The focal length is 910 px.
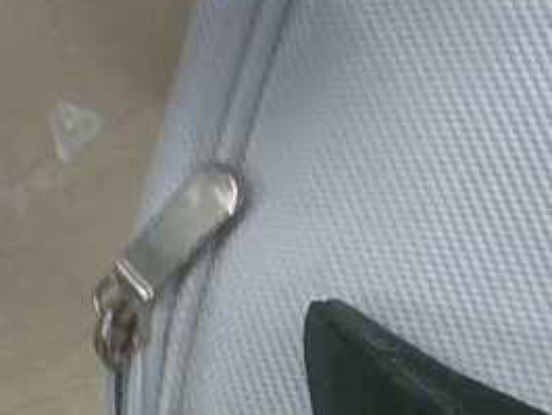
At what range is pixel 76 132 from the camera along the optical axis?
26.0 cm

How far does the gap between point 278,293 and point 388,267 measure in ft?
0.061

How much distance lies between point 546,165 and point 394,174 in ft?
0.074

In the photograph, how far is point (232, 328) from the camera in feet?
0.519

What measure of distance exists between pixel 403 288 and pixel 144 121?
0.403ft

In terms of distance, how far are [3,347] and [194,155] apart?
0.133 meters

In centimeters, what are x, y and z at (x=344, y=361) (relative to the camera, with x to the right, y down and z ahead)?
(0.9, 2.2, 13.1)

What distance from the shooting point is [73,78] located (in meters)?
0.259

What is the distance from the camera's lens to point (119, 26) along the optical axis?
10.08 inches

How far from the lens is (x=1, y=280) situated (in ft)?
0.871

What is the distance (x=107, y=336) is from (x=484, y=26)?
82 millimetres

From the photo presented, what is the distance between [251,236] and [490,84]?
45mm

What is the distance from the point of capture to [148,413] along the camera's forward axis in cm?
15.8

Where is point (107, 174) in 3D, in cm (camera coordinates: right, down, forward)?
(-4.9, -1.0, 25.7)

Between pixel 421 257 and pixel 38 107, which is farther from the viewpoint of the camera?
pixel 38 107

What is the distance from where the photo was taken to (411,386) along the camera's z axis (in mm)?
107

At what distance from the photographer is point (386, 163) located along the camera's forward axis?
0.508ft

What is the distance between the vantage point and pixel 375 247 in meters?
0.154

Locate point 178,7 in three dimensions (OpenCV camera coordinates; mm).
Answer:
(-28, -56, 252)

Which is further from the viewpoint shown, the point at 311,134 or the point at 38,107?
the point at 38,107
